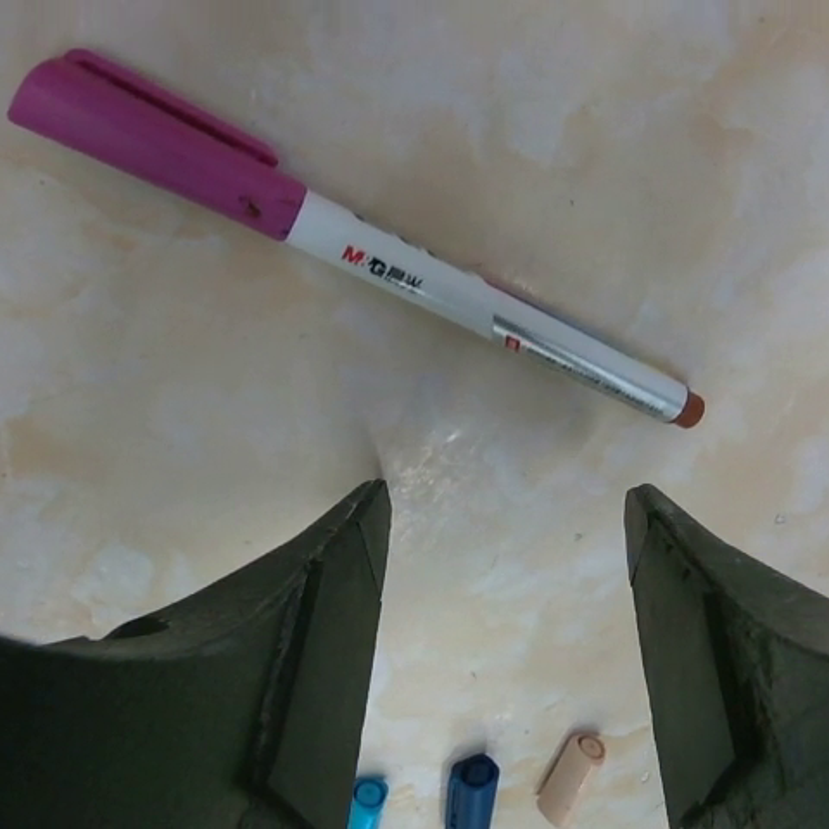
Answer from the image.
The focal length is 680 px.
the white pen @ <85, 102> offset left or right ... 0.06 m left.
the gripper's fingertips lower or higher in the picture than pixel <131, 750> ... Higher.
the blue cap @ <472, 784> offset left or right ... 0.01 m left.
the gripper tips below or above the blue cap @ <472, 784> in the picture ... Above.
